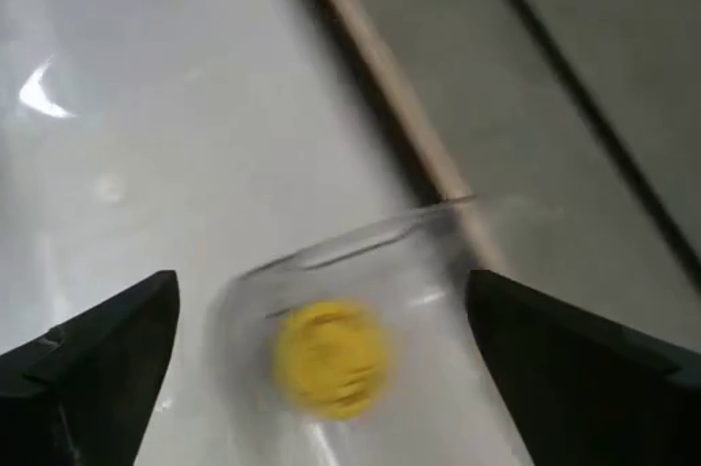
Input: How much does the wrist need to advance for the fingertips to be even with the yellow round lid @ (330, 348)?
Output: 0.068 metres
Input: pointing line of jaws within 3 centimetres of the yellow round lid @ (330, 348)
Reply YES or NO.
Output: NO
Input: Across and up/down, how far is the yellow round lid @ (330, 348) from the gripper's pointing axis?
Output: 0.007 metres to the right / 0.066 metres down
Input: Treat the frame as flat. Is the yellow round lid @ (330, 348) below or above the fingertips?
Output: below
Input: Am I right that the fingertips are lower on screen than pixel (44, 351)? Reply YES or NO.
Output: NO
